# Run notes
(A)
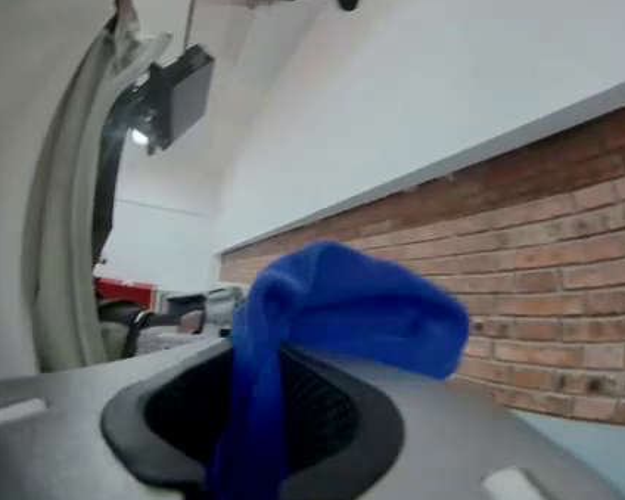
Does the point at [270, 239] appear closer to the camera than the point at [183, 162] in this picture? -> yes
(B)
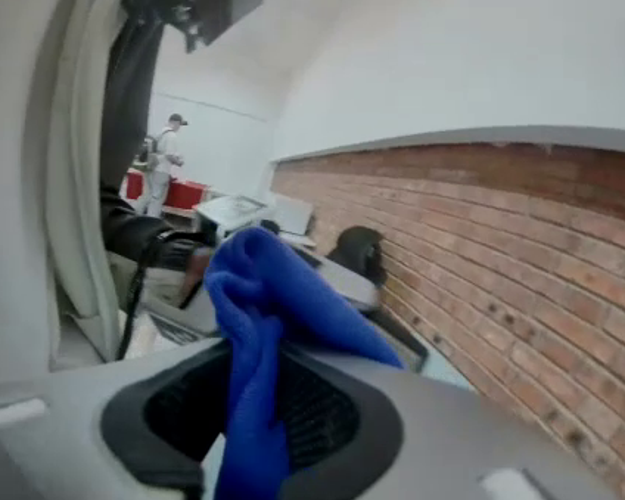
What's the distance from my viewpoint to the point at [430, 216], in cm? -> 85 centimeters
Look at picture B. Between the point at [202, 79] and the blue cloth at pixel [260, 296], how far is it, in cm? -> 419 centimeters
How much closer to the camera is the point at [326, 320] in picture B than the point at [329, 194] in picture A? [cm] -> 95 centimeters
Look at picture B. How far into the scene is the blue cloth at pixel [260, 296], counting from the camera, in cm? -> 10 centimeters
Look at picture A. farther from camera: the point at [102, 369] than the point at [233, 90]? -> no
